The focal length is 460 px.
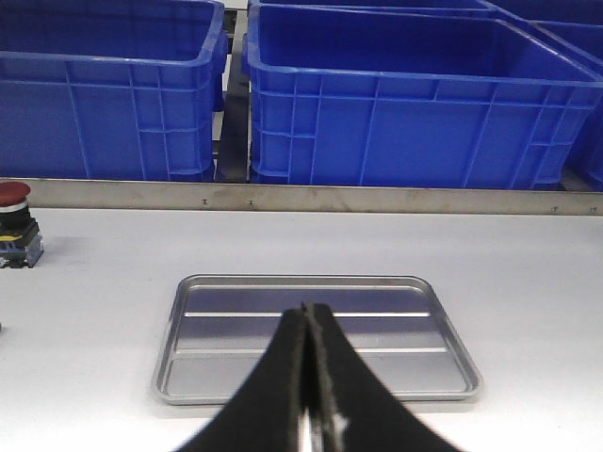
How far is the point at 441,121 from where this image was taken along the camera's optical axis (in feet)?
1.794

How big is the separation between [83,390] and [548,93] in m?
0.541

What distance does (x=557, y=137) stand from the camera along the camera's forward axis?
565 mm

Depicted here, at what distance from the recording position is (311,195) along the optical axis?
1.920 ft

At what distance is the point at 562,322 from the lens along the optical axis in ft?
1.393

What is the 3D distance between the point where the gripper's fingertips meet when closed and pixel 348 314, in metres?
0.302

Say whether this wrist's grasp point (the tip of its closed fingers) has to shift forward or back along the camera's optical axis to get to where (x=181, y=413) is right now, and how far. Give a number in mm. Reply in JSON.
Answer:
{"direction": "forward", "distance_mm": 194}

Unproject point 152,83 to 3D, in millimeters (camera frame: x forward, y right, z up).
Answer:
(498, -156, 141)

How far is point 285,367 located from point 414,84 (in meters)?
0.484

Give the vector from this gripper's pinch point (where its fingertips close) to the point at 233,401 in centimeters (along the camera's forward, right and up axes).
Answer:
(-4.2, -1.4, 0.2)

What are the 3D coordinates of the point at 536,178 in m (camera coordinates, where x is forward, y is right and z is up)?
(0.601, 0.306, 0.047)

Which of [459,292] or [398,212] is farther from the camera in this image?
[398,212]

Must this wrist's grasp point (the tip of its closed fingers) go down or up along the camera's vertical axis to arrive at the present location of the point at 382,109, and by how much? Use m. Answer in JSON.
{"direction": "up", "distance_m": 0.153}

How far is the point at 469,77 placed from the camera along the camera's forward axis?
0.519m

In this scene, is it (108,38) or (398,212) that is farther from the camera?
(108,38)

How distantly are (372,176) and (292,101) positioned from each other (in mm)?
145

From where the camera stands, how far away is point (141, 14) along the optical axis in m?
0.741

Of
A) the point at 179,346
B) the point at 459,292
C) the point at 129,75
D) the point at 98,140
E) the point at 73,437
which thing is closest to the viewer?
the point at 73,437

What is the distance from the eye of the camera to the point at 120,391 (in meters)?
0.325

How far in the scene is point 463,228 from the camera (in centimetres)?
57.5

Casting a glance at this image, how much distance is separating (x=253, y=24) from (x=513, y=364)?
526 millimetres

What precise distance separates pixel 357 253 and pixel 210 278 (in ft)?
0.542

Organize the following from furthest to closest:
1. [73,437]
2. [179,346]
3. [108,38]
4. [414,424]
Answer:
[108,38] → [179,346] → [73,437] → [414,424]

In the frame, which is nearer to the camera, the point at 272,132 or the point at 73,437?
the point at 73,437

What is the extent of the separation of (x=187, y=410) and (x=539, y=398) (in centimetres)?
25.2

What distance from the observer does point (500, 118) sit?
54.8 cm

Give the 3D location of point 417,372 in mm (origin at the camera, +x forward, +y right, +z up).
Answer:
(354, 91, -119)
